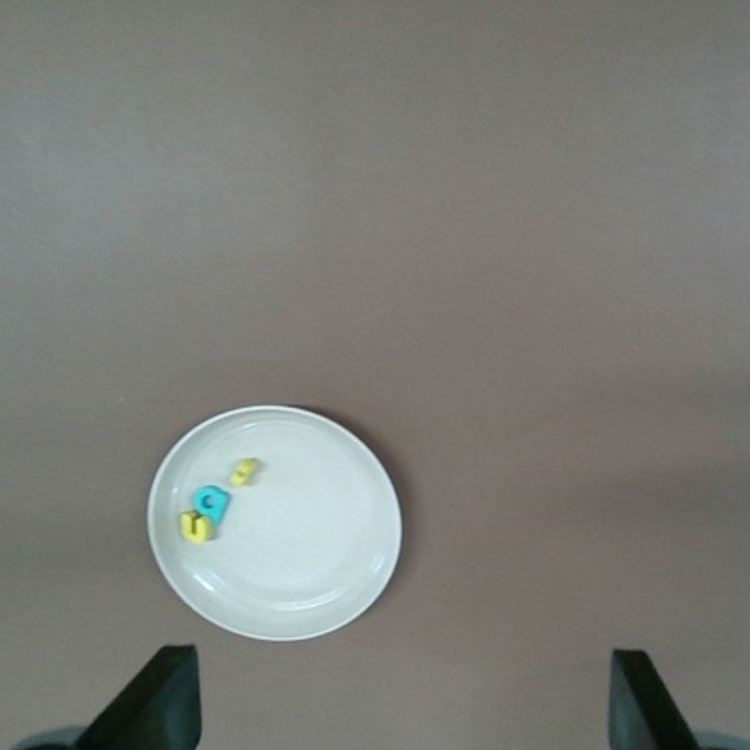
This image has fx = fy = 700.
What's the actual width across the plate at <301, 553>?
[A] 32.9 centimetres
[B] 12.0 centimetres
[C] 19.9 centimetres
C
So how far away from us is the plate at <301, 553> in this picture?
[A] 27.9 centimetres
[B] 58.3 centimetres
B
